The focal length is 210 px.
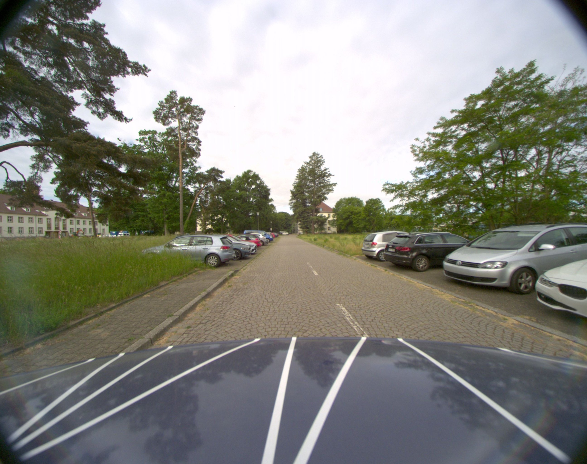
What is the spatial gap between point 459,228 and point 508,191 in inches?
112

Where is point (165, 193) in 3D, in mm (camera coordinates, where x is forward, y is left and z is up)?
(48894, 30614, 9674)

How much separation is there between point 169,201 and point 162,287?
53342mm

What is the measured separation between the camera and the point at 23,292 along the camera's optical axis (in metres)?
3.44

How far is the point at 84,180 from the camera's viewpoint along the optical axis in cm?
1091

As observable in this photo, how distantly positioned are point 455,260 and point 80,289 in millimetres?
8998

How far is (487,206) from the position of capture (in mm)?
10785

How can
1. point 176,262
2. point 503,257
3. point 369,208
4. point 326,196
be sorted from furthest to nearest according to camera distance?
point 326,196, point 369,208, point 176,262, point 503,257

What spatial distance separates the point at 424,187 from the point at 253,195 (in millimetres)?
69793

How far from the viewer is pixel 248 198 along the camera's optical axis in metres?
78.6

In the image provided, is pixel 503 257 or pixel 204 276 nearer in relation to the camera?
pixel 503 257

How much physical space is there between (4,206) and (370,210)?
211 ft

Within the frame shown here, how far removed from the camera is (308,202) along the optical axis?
3109 inches

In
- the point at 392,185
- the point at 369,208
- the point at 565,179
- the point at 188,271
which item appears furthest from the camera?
the point at 369,208

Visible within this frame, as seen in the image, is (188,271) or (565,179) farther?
(565,179)

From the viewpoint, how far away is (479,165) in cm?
1243

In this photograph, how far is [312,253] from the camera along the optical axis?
15.0 m

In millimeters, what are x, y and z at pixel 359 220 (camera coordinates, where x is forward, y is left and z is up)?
(72701, -22940, 5004)

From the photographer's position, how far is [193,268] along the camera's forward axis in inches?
309

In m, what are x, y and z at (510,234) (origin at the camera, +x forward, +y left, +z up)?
(5.82, -6.10, -0.01)

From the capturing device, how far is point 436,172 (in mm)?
12438

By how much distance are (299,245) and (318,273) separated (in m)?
15.7

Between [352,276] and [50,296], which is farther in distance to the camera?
[352,276]
